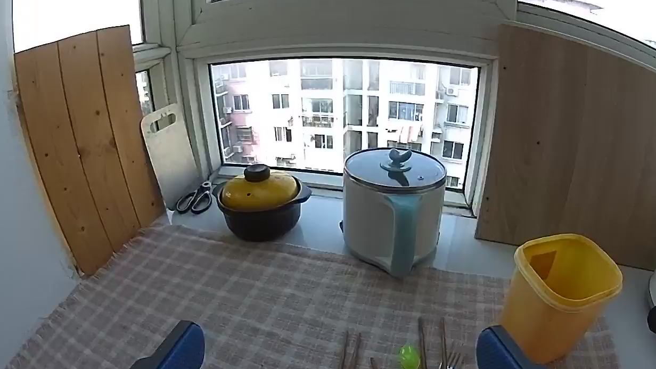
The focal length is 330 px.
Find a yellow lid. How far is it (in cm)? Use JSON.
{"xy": [257, 190], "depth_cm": 57.4}
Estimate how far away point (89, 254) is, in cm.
50.8
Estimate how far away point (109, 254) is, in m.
0.560
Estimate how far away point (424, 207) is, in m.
0.475
